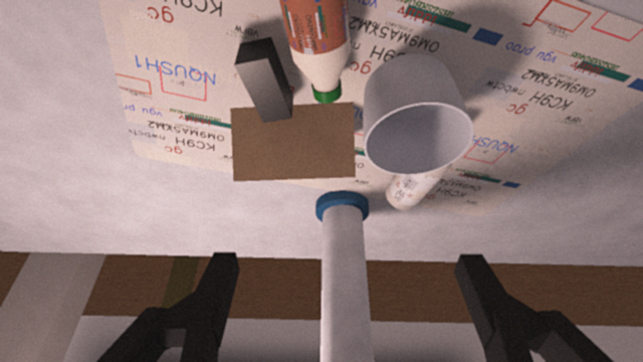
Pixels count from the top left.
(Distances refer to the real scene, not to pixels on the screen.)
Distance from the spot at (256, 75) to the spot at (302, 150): 0.11 m
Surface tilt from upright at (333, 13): 54°
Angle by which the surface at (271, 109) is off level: 0°
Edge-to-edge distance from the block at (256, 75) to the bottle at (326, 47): 0.02 m
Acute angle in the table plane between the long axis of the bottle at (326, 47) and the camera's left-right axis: 82°
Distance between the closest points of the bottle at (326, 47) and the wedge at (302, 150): 0.04 m
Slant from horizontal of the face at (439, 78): 86°
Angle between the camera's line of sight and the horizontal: 36°
